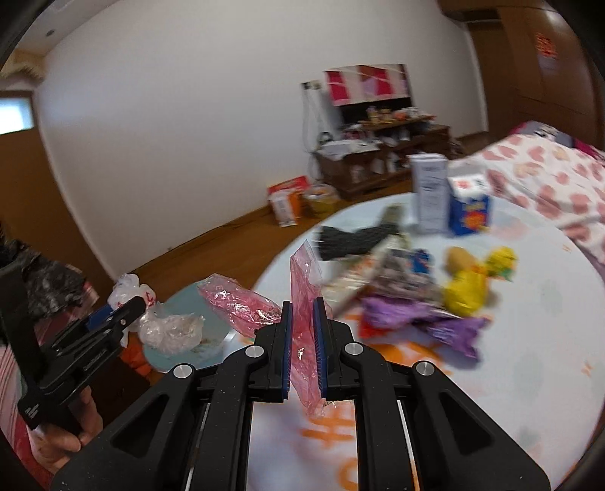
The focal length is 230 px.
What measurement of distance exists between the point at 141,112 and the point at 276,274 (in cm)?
200.7

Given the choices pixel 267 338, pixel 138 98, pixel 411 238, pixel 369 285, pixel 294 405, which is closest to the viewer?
pixel 267 338

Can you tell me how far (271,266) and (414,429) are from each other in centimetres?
36.9

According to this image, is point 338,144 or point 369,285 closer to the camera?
point 369,285

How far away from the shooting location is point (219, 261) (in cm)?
174.4

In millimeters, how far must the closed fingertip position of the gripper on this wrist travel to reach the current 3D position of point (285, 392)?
65

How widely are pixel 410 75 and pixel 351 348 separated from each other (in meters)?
2.992

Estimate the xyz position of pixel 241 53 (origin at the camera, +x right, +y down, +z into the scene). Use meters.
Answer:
(-0.493, -1.651, 1.428)

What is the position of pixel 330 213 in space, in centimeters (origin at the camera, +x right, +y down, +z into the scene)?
(23.8, -25.8, 176.2)

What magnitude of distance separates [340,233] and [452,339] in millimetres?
180

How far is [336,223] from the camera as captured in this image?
46.4cm

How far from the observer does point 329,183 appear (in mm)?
2059

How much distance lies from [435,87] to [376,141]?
161.1 cm

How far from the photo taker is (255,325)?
0.489ft

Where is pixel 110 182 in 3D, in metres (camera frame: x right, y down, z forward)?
(-1.678, -0.585, 1.520)

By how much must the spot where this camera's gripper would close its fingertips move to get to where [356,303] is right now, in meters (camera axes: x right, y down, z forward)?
(0.073, 0.036, 0.165)

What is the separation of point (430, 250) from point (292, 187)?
1671 mm

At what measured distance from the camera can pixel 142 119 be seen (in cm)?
141.0

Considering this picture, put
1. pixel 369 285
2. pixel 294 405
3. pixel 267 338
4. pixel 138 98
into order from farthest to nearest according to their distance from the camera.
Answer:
1. pixel 138 98
2. pixel 369 285
3. pixel 294 405
4. pixel 267 338

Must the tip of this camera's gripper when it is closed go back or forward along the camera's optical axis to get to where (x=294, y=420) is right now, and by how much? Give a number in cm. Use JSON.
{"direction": "forward", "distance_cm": 5.3}

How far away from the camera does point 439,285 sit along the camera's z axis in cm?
27.1

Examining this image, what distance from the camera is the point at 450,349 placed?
7.69 inches

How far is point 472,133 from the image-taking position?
2.619m

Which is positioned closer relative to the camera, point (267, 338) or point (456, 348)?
point (267, 338)

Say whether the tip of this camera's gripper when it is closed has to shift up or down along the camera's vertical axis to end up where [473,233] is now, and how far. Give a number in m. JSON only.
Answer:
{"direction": "up", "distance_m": 0.061}

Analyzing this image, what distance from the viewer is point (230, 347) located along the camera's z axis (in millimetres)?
285

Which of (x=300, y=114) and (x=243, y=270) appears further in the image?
(x=300, y=114)
